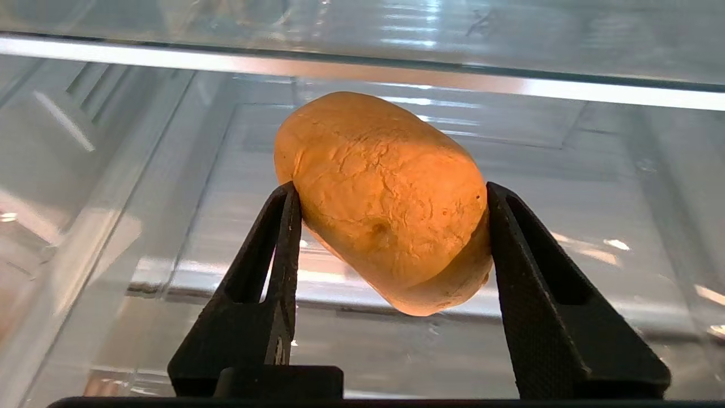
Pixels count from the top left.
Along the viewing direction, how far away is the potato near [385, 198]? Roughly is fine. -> Estimated at 10 cm.
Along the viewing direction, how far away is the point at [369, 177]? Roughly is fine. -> Estimated at 10 cm.
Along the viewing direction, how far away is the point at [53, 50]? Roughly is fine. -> Estimated at 16 cm.
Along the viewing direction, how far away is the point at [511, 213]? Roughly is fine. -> Estimated at 10 cm.
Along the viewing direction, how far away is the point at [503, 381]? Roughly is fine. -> Estimated at 26 cm.
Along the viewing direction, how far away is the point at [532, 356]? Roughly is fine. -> Estimated at 8 cm.
